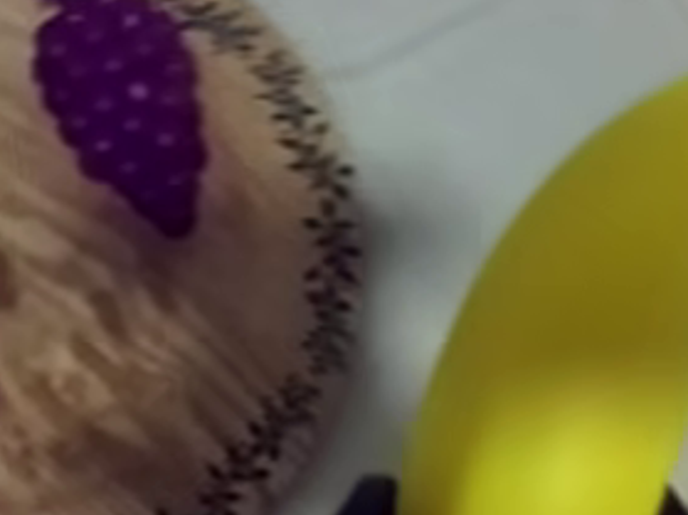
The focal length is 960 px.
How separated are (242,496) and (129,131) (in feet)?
0.51

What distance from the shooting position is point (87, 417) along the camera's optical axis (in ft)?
1.28

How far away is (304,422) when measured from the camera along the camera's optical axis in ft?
1.30

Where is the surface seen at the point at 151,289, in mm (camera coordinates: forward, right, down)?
(404, -82, 13)

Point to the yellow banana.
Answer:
[580,388]

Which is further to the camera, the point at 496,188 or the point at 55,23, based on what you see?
the point at 496,188

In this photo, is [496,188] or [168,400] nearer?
[168,400]

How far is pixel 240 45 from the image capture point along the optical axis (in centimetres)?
42.3

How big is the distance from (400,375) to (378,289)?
1.54 inches

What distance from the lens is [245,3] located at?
426 mm

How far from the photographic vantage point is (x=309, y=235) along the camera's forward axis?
1.356 feet

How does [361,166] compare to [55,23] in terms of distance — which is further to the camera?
[361,166]

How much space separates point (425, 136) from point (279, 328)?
112 millimetres

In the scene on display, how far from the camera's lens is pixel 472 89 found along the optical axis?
449mm

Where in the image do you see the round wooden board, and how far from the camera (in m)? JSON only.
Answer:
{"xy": [223, 437], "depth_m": 0.393}

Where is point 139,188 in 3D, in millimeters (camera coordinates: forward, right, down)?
(385, -84, -29)

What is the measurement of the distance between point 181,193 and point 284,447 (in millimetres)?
112

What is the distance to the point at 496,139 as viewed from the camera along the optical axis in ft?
1.47

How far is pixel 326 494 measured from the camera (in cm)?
40.2
